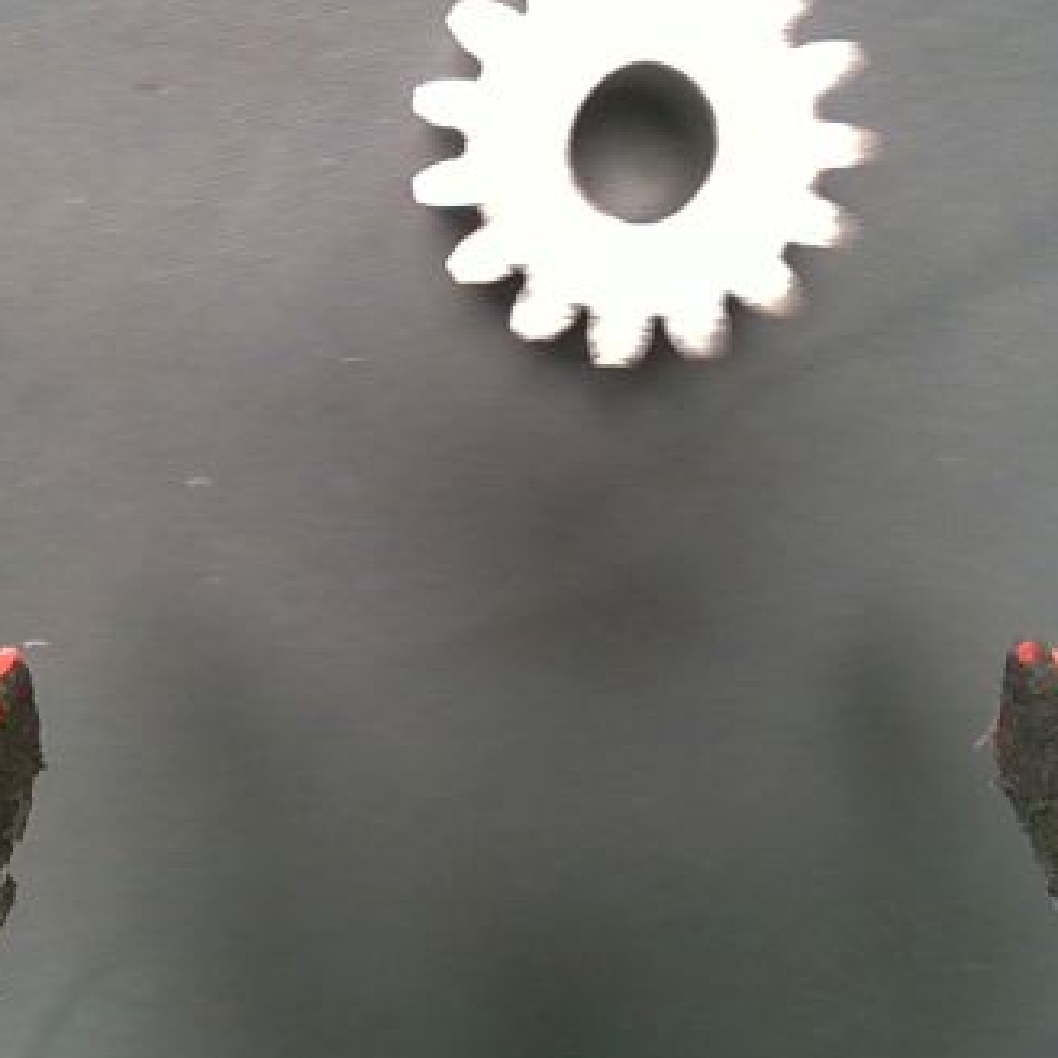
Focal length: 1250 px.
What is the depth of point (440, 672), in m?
0.148
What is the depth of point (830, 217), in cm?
11.6
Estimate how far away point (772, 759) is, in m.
0.148
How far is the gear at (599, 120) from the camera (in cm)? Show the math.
True size ≈ 3.5 cm
Edge pixels: (475, 77), (828, 201)
Size in pixels = √((828 − 475)² + (201 − 77)²) = 374 px
Distance from the camera = focal length × true size / size in pixels = 1250 × 3.5 / 374 = 11.7 cm
